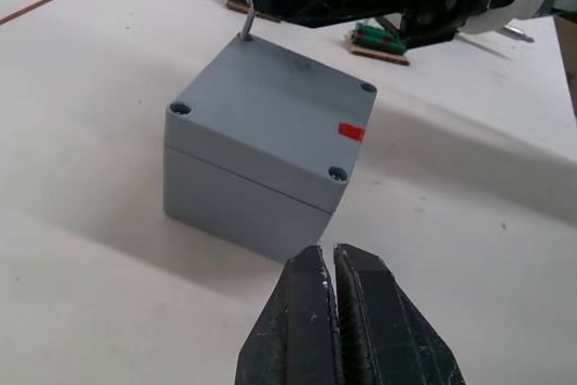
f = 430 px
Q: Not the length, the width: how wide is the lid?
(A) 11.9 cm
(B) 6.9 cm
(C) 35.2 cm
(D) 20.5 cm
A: (B)
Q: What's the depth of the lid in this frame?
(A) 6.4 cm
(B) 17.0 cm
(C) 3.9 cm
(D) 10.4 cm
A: (B)
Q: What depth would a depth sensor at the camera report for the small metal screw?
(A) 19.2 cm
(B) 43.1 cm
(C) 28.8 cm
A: (A)
